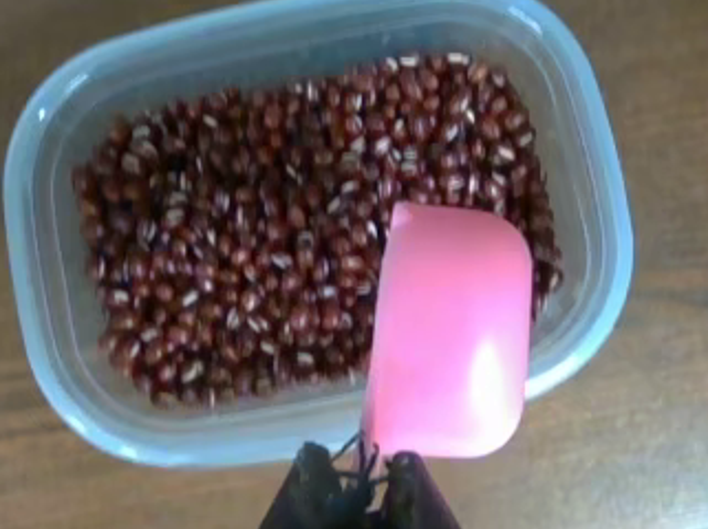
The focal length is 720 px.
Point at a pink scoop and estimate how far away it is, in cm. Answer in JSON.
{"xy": [446, 397], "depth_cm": 10.0}
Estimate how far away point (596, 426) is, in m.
0.249
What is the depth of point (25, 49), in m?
0.274
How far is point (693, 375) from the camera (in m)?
0.250
